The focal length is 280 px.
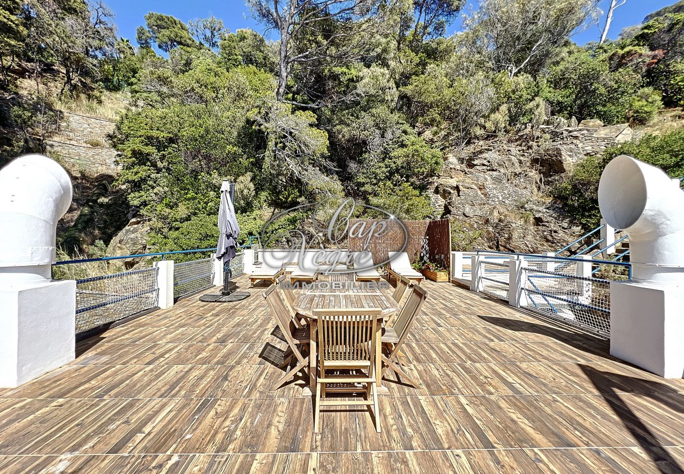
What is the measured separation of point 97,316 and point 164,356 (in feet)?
9.21

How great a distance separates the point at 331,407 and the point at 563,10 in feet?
81.5

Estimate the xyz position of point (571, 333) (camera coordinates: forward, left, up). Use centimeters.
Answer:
(413, -341, -143)

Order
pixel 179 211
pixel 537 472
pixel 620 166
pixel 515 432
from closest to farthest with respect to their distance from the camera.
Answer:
pixel 537 472, pixel 515 432, pixel 620 166, pixel 179 211

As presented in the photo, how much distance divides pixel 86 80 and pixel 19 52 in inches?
166

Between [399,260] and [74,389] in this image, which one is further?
[399,260]

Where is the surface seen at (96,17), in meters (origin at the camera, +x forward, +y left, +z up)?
(17.12, 15.17, 13.58)

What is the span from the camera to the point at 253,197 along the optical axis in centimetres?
1359

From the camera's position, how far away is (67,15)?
1564cm

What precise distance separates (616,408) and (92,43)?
2718 cm

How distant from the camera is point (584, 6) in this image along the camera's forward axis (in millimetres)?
16531

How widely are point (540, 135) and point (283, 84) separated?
14.0 metres

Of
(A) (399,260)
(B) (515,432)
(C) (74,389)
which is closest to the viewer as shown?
(B) (515,432)

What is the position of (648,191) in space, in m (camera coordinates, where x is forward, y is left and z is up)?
(2.79, -3.09, 0.46)

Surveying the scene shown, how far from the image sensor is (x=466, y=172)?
48.9 ft

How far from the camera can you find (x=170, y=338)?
382cm

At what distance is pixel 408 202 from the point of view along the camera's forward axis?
41.4ft

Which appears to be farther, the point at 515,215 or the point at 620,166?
the point at 515,215

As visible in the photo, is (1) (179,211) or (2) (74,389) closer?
(2) (74,389)

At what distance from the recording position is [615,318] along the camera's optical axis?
3.27 m

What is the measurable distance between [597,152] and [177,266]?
18667 millimetres

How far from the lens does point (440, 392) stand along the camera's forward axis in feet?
8.29

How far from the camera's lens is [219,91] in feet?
47.2
